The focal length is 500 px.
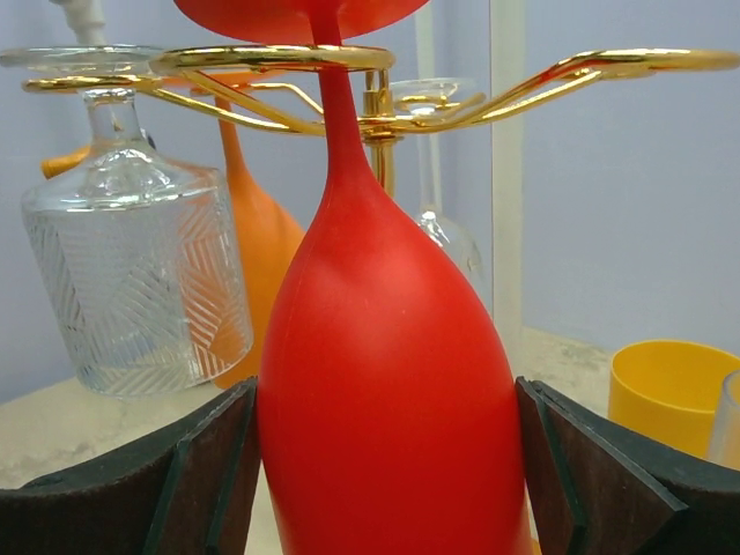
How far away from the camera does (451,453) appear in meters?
0.110

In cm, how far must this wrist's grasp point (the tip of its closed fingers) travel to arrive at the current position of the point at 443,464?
4.2

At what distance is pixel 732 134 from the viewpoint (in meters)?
0.490

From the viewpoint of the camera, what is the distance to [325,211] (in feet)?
0.391

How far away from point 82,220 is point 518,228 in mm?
313

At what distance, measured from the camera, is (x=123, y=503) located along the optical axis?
0.220 ft

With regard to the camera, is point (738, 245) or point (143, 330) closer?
point (143, 330)

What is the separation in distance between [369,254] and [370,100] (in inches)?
4.76

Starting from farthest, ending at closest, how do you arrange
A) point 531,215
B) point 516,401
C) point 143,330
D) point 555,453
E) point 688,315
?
point 531,215 → point 688,315 → point 143,330 → point 516,401 → point 555,453

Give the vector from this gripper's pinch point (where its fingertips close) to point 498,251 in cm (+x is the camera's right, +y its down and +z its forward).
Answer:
(9.8, -4.9, 25.7)

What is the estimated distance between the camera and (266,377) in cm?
11.9

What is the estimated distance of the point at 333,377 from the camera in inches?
4.24

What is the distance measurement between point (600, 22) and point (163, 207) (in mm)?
567

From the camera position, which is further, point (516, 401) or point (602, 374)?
point (602, 374)

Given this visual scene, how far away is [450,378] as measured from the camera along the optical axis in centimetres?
11.0

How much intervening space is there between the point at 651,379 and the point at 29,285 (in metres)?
0.712

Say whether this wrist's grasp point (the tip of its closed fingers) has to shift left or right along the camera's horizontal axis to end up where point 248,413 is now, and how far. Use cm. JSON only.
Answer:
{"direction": "left", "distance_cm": 3.6}

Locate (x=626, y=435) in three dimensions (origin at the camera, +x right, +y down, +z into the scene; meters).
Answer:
(0.047, 0.029, 0.089)

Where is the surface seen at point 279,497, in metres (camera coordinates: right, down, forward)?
(-0.021, 0.051, 0.116)

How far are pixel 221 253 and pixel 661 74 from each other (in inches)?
21.24

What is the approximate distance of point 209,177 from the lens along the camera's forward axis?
18.8 cm

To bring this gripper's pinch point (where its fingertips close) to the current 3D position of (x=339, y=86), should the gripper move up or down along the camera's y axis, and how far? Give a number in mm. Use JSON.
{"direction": "up", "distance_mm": 72}

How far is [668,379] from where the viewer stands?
0.320m

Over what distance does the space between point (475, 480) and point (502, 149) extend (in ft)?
1.018

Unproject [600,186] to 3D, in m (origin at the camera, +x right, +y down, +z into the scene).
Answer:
(0.284, -0.112, 0.601)

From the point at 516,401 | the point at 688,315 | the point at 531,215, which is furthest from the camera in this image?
the point at 531,215
